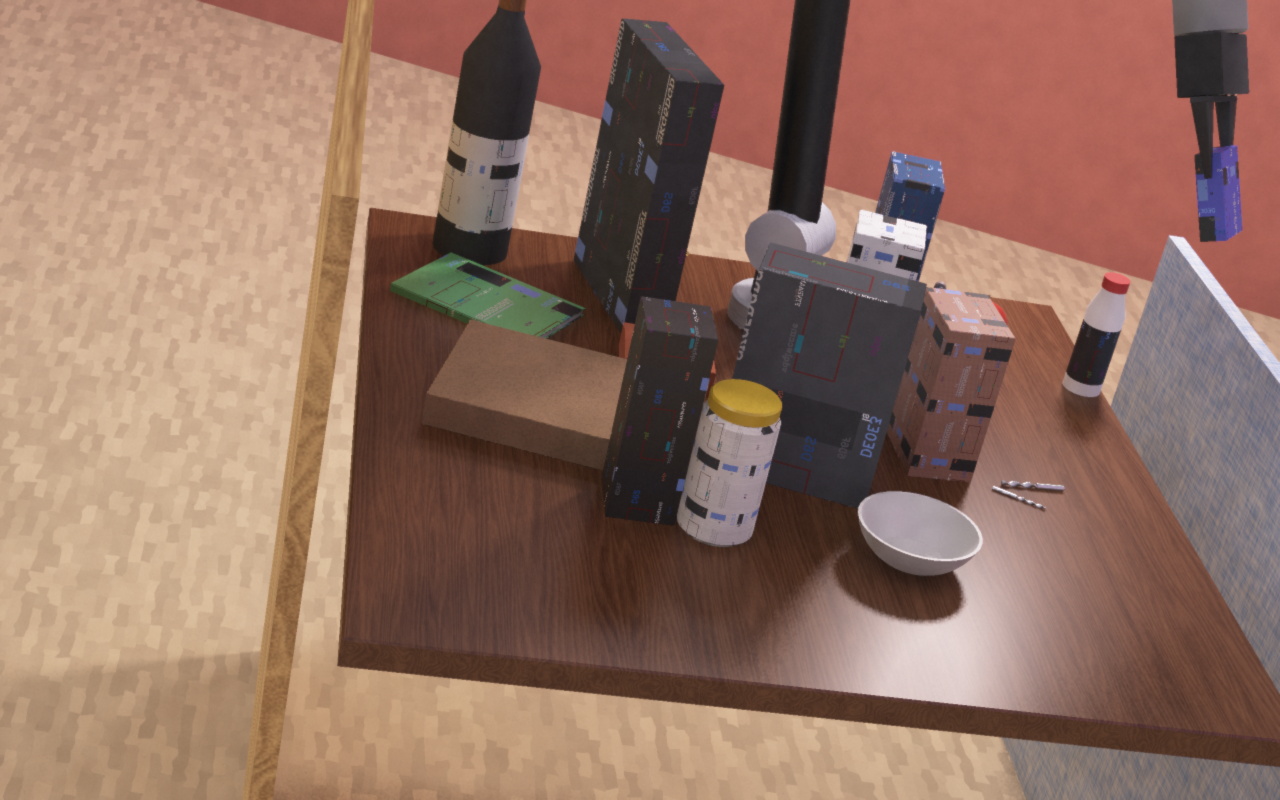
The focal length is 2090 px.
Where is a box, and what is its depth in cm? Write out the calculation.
Pixel: (828, 366)
Edges: (787, 488), (847, 263)
Apparent size = sqrt((847 - 787)^2 + (488 - 263)^2) = 233 px
True size: about 23.3 cm
Distance from the camera = focal length * true size / apparent size = 2090 * 23.3 / 233 = 209.0 cm
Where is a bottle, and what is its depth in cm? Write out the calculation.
Pixel: (1097, 337)
Edges: (1078, 394), (1119, 274)
Apparent size = sqrt((1119 - 1078)^2 + (394 - 274)^2) = 127 px
True size: about 14.9 cm
Distance from the camera = focal length * true size / apparent size = 2090 * 14.9 / 127 = 245.2 cm
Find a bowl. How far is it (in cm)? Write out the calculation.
Pixel: (918, 532)
Edges: (858, 515), (975, 553)
Apparent size = sqrt((975 - 858)^2 + (553 - 515)^2) = 123 px
True size: about 11.7 cm
Distance from the camera = focal length * true size / apparent size = 2090 * 11.7 / 123 = 198.8 cm
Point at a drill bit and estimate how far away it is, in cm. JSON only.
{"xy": [1036, 485], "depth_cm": 217.6}
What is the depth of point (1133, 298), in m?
4.494
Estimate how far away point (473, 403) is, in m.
2.028
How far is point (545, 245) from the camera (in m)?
2.481
